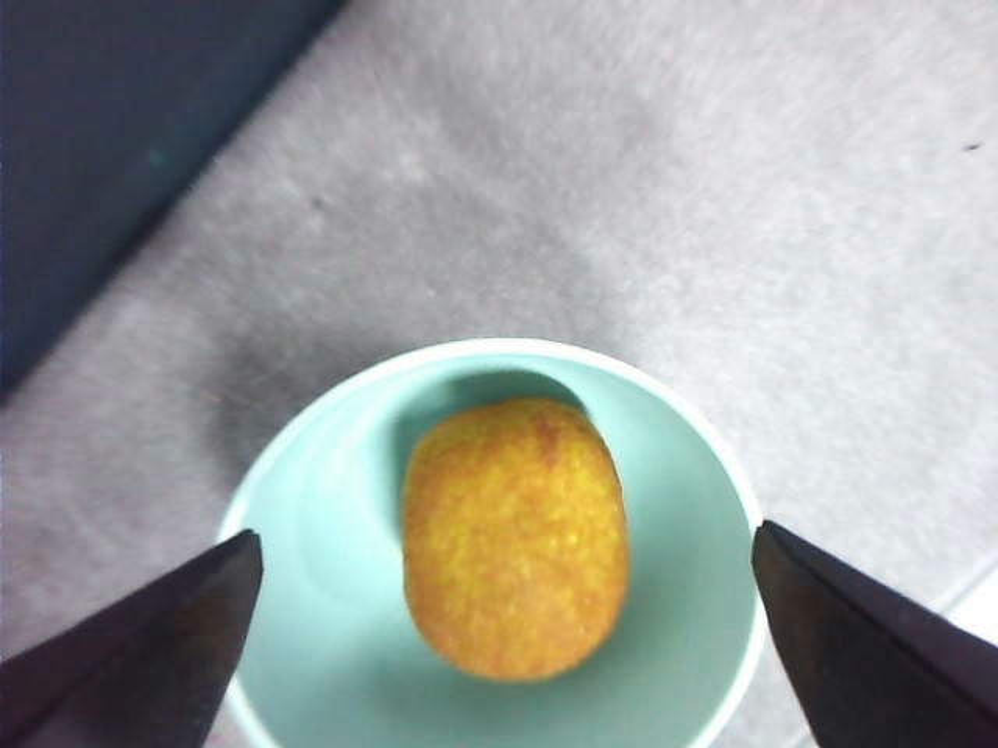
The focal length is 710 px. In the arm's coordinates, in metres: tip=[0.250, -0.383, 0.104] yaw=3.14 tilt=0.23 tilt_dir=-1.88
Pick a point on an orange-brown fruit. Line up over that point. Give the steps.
Orange-brown fruit: at (515, 535)
Where the gripper would land: (503, 483)
Offset right in the picture ≈ 0.003 m
Offset up in the picture ≈ -0.012 m
Picture right, in the arm's axes = (cos(yaw), sin(yaw)) = (cos(3.14), sin(3.14)) = (-1.000, 0.002)
Picture up, in the arm's axes = (-sin(yaw), cos(yaw)) = (-0.002, -1.000)
Move = offset right * picture right + offset up * picture up = 0.003 * (-1.000, 0.002) + (-0.012) * (-0.002, -1.000) = (-0.003, 0.012) m
Goal = tip + move = (0.250, -0.383) + (-0.003, 0.012) = (0.247, -0.371) m
Length of the move = sqrt((-0.003)^2 + 0.012^2) = 0.012 m
Already lined up (within 0.02 m)? 0.012 < 0.02, so yes
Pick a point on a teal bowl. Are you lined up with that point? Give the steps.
Teal bowl: at (329, 516)
Where the gripper would land: (503, 483)
Offset right in the picture ≈ -0.044 m
Offset up in the picture ≈ -0.016 m
Picture right, in the arm's axes = (cos(yaw), sin(yaw)) = (cos(3.14), sin(3.14)) = (-1.000, 0.002)
Picture up, in the arm's axes = (-sin(yaw), cos(yaw)) = (-0.002, -1.000)
Move = offset right * picture right + offset up * picture up = -0.044 * (-1.000, 0.002) + (-0.016) * (-0.002, -1.000) = (0.044, 0.016) m
Goal = tip + move = (0.250, -0.383) + (0.044, 0.016) = (0.294, -0.367) m
Length of the move = sqrt(0.044^2 + 0.016^2) = 0.047 m
Lined up (within 0.02 m)? 0.047 >= 0.02, so no
